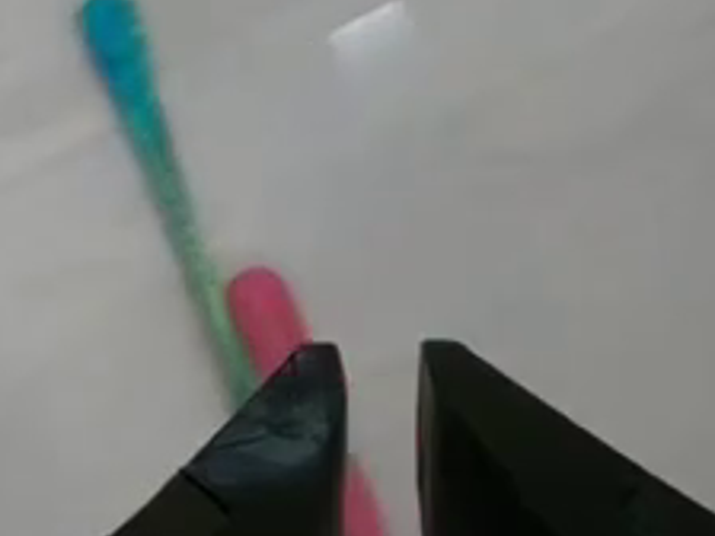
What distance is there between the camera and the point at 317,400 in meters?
0.09

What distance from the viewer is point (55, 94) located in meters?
0.30

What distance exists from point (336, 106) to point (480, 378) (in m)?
0.26

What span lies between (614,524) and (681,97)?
37.0 cm

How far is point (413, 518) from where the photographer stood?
34.2cm

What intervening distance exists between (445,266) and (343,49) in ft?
0.27

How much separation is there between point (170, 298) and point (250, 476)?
243 mm

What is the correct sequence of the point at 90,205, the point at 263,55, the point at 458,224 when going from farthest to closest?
the point at 458,224
the point at 263,55
the point at 90,205

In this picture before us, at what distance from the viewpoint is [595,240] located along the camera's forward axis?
38.6 cm

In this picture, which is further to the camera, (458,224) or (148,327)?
(458,224)

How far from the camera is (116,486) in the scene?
30.0cm

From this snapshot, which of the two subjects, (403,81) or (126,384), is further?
(403,81)

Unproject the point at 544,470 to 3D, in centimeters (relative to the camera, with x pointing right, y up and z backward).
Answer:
(1.3, -1.5, -7.7)

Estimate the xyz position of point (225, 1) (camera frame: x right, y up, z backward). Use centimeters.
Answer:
(-4.3, 8.6, -32.8)

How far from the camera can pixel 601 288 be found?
1.266ft

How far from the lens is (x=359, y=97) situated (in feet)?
1.14

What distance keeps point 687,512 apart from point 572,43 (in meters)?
0.34

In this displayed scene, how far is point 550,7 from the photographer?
387 mm

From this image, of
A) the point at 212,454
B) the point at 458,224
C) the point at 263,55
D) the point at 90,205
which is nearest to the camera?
the point at 212,454

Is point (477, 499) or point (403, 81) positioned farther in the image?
point (403, 81)

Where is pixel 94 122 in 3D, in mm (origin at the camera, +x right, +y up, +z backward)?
(-80, 44, -305)

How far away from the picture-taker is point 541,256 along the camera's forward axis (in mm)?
375

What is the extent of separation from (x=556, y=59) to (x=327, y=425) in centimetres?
32.3
